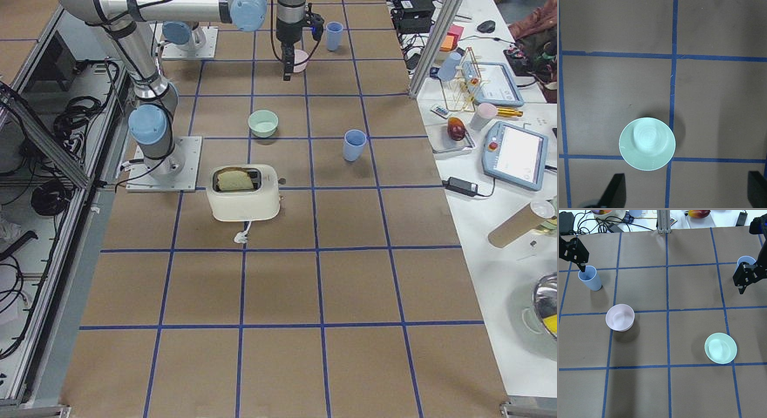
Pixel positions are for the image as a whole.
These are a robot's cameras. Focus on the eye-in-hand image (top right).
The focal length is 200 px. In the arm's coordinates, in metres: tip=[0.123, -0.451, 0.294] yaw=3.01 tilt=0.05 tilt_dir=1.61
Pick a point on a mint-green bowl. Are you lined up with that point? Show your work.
Mint-green bowl: pixel (646, 143)
Spot straight below the gripper: (674, 111)
Offset right in the picture ≈ -0.067 m
Offset up in the picture ≈ -0.074 m
Picture right, in the arm's axes = (cos(yaw), sin(yaw)) = (cos(3.01), sin(3.01)) = (-0.991, 0.131)
Picture up, in the arm's axes = (-sin(yaw), cos(yaw)) = (-0.131, -0.991)
Move = offset right × picture right + offset up × picture up = -0.067 × (-0.991, 0.131) + (-0.074) × (-0.131, -0.991) = (0.076, 0.065) m
Target = tip + move = (0.123, -0.451) + (0.076, 0.065) = (0.199, -0.386) m
Length of the move = √(0.076² + 0.065²) = 0.100 m
Lined up (within 0.02 m)? 0.100 ≥ 0.02, so no
